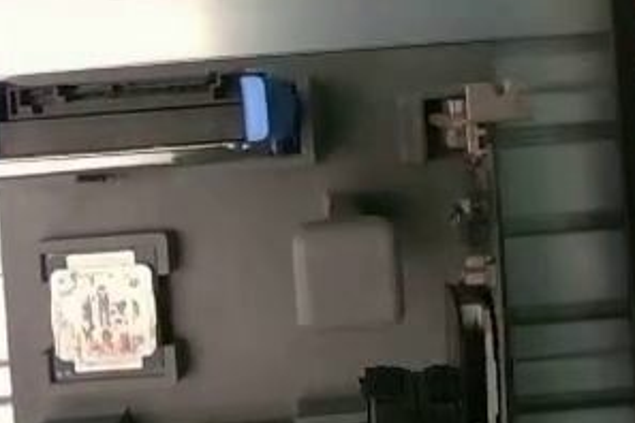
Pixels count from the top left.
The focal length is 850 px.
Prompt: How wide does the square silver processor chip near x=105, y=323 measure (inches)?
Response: approximately 1.7 in

